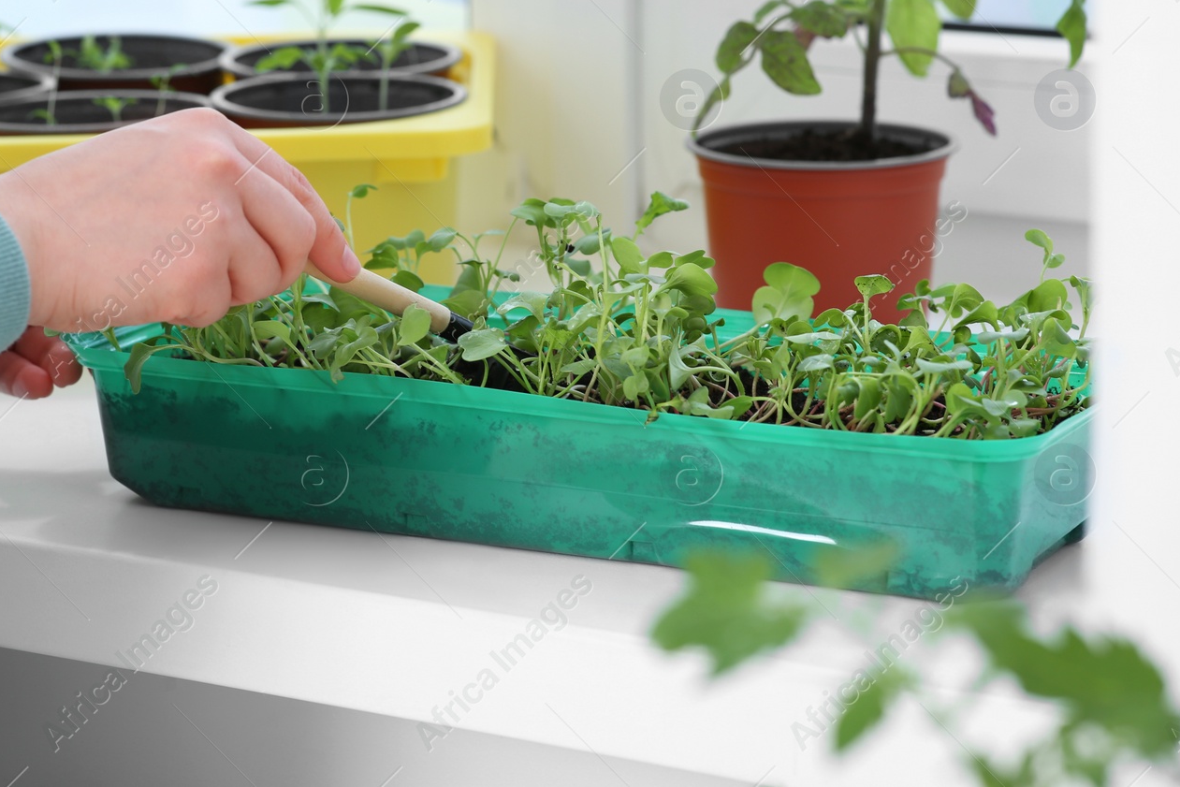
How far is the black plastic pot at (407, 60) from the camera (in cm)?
208.4
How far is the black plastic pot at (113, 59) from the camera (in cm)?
211.6
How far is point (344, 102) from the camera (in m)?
2.00
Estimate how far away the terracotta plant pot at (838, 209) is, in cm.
187.1
